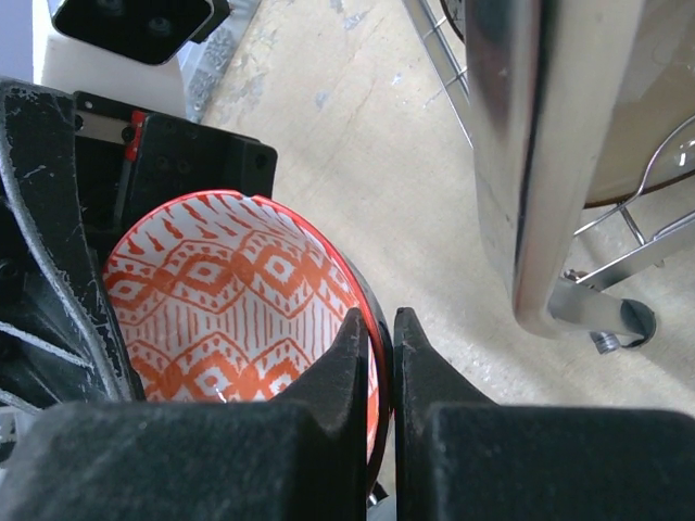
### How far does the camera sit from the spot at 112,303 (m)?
0.168 meters

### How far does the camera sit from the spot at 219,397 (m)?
0.180 meters

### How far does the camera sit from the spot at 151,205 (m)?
0.199 meters

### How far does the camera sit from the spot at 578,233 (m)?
0.240 meters

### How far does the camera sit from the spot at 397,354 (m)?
0.107 meters

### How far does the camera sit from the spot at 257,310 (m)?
0.178 meters

